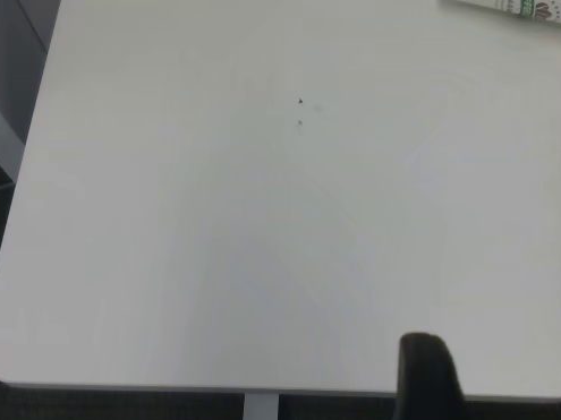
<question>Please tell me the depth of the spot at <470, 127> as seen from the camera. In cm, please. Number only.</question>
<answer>54.7</answer>
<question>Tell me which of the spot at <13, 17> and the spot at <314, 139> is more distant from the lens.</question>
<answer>spot at <13, 17></answer>
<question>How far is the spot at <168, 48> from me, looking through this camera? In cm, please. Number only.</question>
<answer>60.7</answer>
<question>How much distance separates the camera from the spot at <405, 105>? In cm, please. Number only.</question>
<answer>56.1</answer>
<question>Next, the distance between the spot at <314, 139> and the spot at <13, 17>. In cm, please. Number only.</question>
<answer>34.2</answer>
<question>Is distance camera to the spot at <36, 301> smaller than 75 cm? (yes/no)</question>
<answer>Yes</answer>
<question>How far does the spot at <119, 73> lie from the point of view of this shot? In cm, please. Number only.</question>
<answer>59.9</answer>
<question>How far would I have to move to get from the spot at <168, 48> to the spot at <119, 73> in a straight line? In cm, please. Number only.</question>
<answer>4.7</answer>
